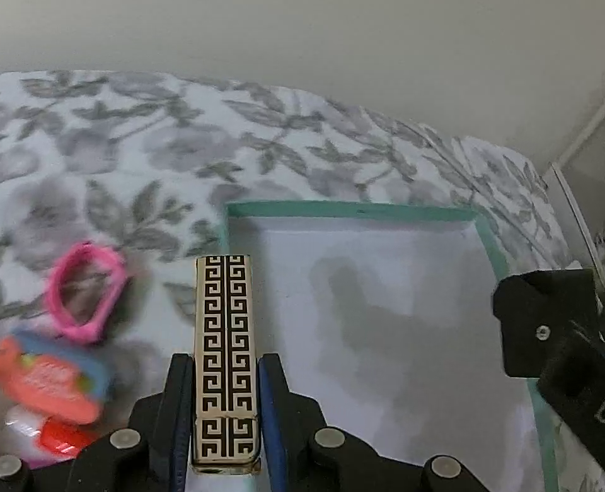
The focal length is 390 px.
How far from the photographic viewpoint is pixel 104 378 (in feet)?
0.588

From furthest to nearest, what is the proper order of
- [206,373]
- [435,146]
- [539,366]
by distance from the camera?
[435,146] > [539,366] > [206,373]

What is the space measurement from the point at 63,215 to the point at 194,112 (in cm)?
15.3

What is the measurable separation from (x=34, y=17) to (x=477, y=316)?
50.8cm

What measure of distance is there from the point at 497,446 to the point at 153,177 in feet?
1.109

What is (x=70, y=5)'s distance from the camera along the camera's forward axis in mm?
280

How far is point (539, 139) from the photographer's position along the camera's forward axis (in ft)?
1.603

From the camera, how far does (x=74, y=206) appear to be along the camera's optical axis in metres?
0.243

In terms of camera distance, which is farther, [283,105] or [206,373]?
[283,105]

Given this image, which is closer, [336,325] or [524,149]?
[336,325]

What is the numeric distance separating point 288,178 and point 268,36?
0.161 m

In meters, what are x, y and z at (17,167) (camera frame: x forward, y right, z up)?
(0.247, -0.225, 0.068)

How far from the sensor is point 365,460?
0.073 meters

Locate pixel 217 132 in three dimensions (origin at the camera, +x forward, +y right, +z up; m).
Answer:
(0.323, -0.071, 0.100)

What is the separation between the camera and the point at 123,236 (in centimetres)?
24.5

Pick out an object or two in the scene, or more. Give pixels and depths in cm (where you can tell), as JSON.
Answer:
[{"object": "pink ring", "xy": [87, 297]}, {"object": "orange-and-blue case", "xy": [50, 376], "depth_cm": 16.5}]

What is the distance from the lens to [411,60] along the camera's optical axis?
1.272ft

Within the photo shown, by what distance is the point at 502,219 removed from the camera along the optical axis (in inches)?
15.29
